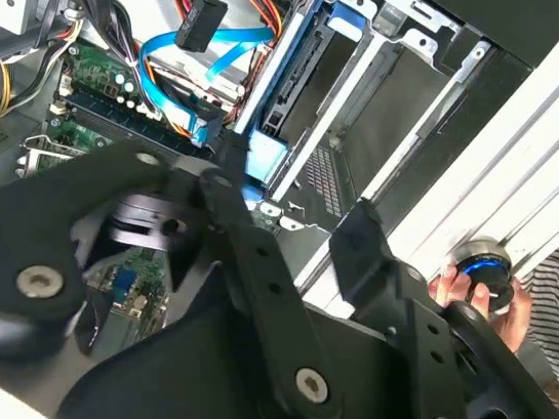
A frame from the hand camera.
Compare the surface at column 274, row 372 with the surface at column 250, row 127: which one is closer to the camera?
surface at column 274, row 372

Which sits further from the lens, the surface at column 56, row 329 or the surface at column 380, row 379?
surface at column 380, row 379

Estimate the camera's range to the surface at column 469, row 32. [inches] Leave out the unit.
7

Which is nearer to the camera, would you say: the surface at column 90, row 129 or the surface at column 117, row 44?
surface at column 117, row 44

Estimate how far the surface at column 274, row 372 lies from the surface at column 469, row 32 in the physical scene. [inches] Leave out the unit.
7

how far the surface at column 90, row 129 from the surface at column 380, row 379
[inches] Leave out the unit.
14

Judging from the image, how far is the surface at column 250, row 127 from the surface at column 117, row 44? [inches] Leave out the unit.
5

